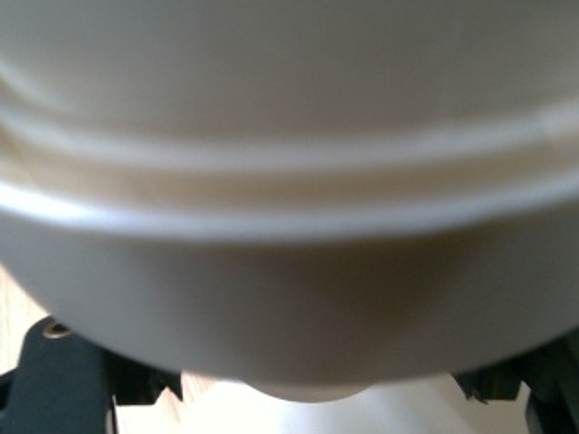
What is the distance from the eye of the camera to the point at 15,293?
25.8 centimetres

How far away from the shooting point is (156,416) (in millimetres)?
194

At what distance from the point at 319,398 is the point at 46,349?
0.150m

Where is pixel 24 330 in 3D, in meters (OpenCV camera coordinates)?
(-0.165, 0.071, 0.235)

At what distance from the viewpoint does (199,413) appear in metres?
0.185

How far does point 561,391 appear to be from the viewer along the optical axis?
0.218 feet

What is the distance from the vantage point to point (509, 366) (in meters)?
0.079

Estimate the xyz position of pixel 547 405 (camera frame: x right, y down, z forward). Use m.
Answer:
(0.046, 0.034, 0.072)

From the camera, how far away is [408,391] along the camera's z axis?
16.7 centimetres

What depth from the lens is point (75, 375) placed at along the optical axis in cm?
5.9

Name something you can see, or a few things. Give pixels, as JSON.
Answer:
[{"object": "lowest cup", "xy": [275, 299]}]

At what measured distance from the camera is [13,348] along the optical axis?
226 mm
